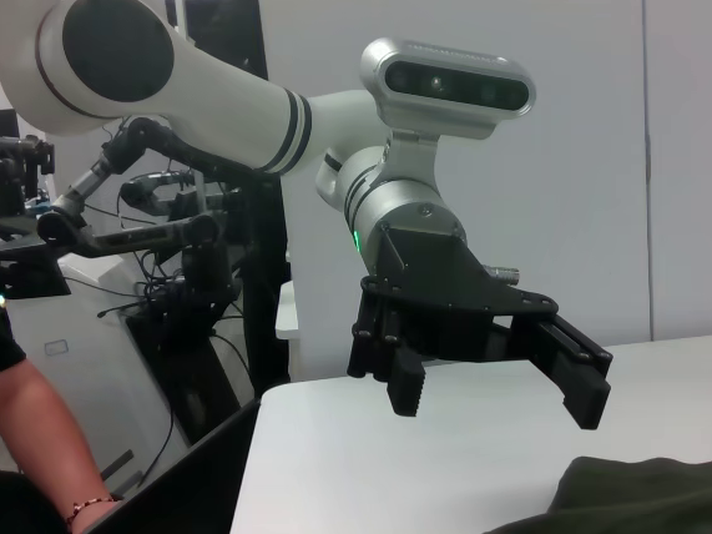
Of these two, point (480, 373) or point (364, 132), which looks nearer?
point (364, 132)

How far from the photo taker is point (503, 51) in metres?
0.78

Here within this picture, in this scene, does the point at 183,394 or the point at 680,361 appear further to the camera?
the point at 183,394

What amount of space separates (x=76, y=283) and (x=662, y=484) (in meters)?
1.38

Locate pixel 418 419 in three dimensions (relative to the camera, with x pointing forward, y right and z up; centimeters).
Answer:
(70.3, 5.8, -14.2)

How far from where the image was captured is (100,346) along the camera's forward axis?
167.9cm

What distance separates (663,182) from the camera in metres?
0.81

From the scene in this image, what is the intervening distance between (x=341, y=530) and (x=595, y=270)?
0.45 meters

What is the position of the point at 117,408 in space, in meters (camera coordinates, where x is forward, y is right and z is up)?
(1.713, -0.529, -0.315)

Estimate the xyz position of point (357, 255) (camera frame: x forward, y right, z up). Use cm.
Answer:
(83.6, 0.1, 1.3)

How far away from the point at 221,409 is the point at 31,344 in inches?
17.46

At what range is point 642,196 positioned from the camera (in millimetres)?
816

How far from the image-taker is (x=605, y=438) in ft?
2.02

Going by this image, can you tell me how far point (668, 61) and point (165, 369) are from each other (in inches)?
51.49

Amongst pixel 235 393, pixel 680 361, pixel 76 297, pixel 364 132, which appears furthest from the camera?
pixel 235 393

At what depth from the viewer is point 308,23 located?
774 mm

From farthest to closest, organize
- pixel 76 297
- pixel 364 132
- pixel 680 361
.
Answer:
pixel 76 297 → pixel 680 361 → pixel 364 132

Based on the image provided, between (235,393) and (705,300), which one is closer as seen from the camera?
(705,300)

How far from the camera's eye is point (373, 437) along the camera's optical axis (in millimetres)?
674

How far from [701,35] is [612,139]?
13.4cm

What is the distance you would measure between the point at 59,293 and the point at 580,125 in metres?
1.14

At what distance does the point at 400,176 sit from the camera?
496mm

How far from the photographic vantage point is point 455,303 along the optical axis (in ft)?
1.30
